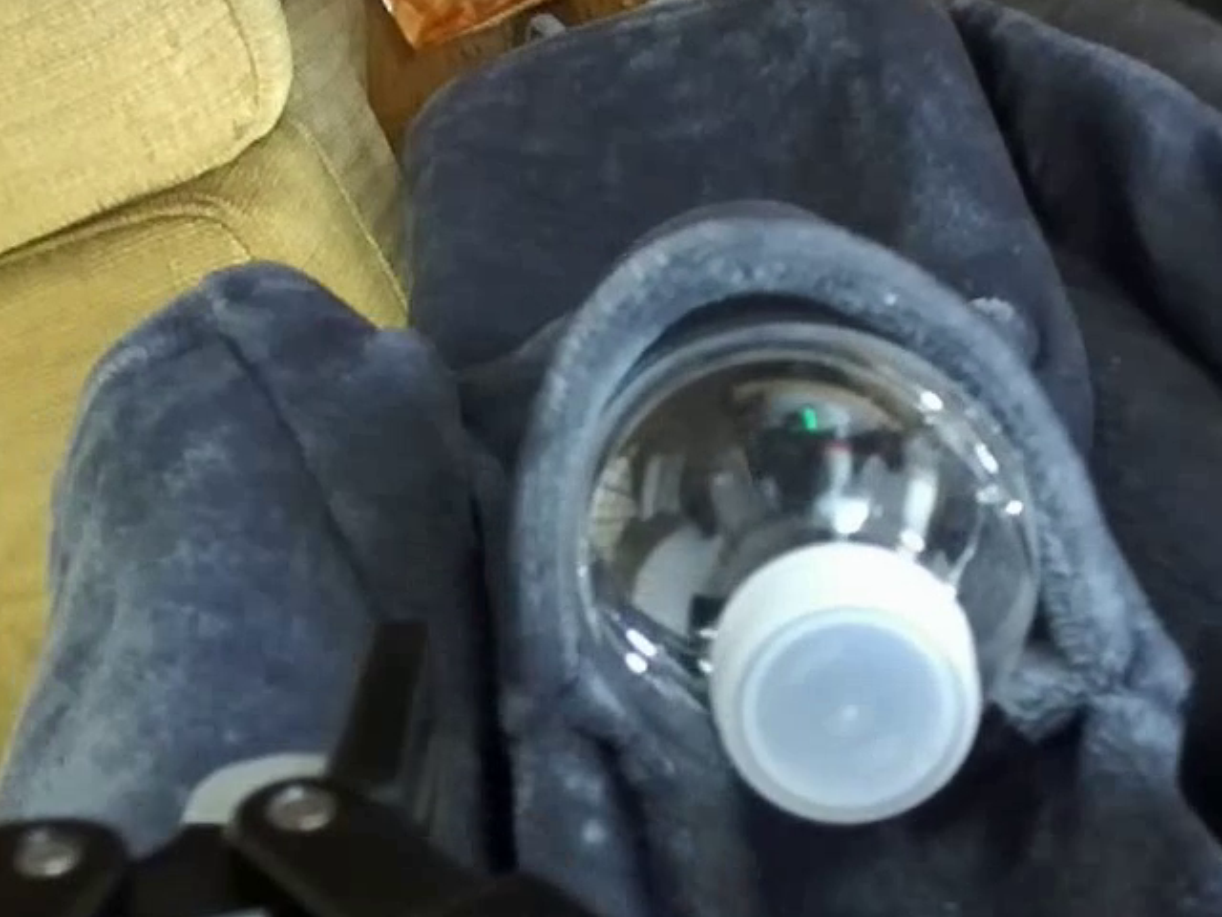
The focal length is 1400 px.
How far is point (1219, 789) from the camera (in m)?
0.153
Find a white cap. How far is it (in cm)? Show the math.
Location: (844, 646)
Edges: (846, 543), (846, 822)
Size in pixels = 822 − 543 = 279 px
Real size ≈ 3.0 cm
Depth = focal length × real size ÷ size in pixels = 1400 × 3.0 ÷ 279 = 15.1 cm
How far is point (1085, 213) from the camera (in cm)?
39.4
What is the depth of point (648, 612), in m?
0.184
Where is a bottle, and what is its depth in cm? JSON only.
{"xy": [734, 618], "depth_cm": 14.8}
